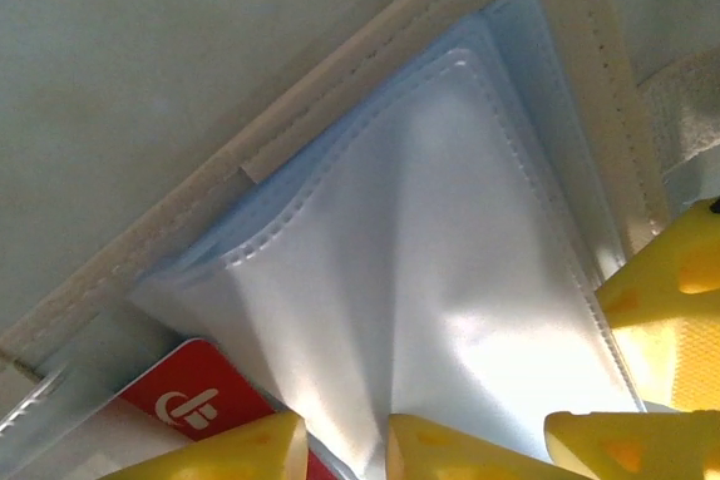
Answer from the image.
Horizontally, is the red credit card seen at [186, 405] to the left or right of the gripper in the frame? left
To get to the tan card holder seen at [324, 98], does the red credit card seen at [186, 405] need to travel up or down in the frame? up
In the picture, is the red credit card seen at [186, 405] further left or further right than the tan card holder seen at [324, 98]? left
